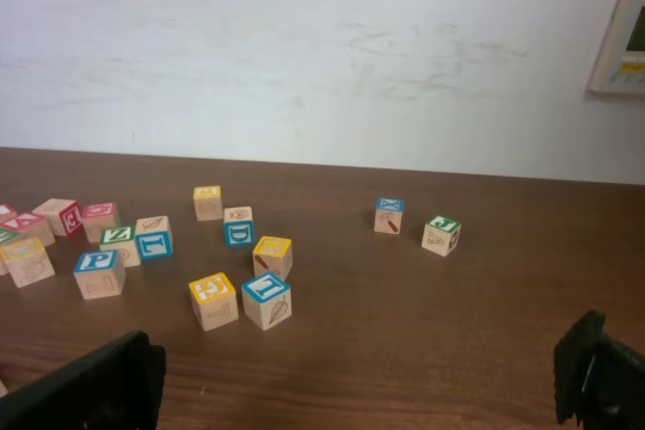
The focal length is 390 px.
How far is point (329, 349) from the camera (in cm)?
31.1
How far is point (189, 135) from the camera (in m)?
0.62
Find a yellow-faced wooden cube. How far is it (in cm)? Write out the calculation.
Pixel: (214, 293)
Edges: (206, 277), (222, 323)
Apparent span = √((222 − 206)² + (323 − 277)²) = 49 px
Real span ≈ 4.1 cm
Depth = focal length × real span ÷ apparent span = 390 × 4.1 ÷ 49 = 32.6 cm
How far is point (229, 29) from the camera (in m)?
0.54
